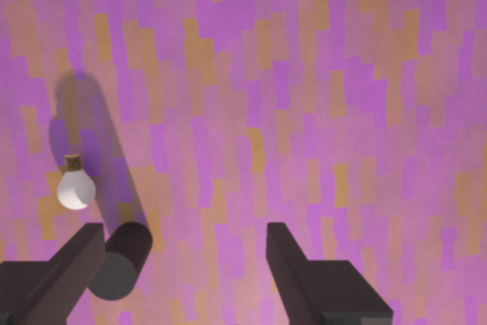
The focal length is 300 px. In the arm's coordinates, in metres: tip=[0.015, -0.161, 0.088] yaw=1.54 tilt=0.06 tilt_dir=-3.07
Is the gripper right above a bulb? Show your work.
Bulb: at (76, 184)
Where the gripper would land: (195, 191)
Gap right in the picture: about -0.083 m
Gap up in the picture: about 0.010 m
Picture right, in the arm's axes = (cos(yaw), sin(yaw)) = (cos(1.54), sin(1.54)) = (0.031, 1.000)
Picture up, in the arm's axes = (-sin(yaw), cos(yaw)) = (-1.000, 0.031)
Move = gap right * picture right + gap up * picture up = -0.083 * (0.031, 1.000) + 0.010 * (-1.000, 0.031) = (-0.013, -0.083) m
New position = tip + move = (0.015, -0.161) + (-0.013, -0.083) = (0.002, -0.244) m
Distance to move = sqrt((-0.013)^2 + (-0.083)^2) = 0.084 m
Lined up (within 0.02 m)? 0.084 >= 0.02, so no
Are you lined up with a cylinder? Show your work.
Cylinder: at (122, 262)
Where the gripper would land: (195, 191)
Gap right in the picture: about -0.043 m
Gap up in the picture: about -0.031 m
Picture right, in the arm's axes = (cos(yaw), sin(yaw)) = (cos(1.54), sin(1.54)) = (0.031, 1.000)
Picture up, in the arm's axes = (-sin(yaw), cos(yaw)) = (-1.000, 0.031)
Move = gap right * picture right + gap up * picture up = -0.043 * (0.031, 1.000) + (-0.031) * (-1.000, 0.031) = (0.030, -0.044) m
New position = tip + move = (0.015, -0.161) + (0.030, -0.044) = (0.045, -0.205) m
Distance to move = sqrt(0.030^2 + (-0.044)^2) = 0.053 m
Lined up (within 0.02 m)? 0.053 >= 0.02, so no
